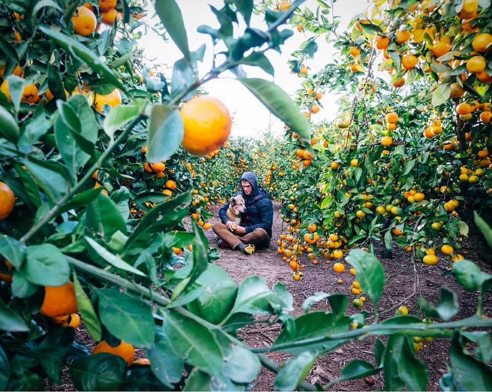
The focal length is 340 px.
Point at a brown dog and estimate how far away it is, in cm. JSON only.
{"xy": [236, 209], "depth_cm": 431.2}
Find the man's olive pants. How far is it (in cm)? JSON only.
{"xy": [244, 238], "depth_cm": 380.6}
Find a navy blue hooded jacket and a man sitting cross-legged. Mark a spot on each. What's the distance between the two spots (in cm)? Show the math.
Navy blue hooded jacket: pixel (253, 208), depth: about 421.3 cm
Man sitting cross-legged: pixel (249, 219), depth: about 423.1 cm
Difference in the image plane: about 15.8 cm
Depth difference = 423.1 - 421.3 = 1.8 cm
Distance = sqrt(difference in the image plane^2 + depth difference^2) = sqrt(15.8^2 + 1.8^2) = 15.9 cm
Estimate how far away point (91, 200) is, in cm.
99.1
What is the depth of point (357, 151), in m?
2.006
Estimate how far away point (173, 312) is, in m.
0.975
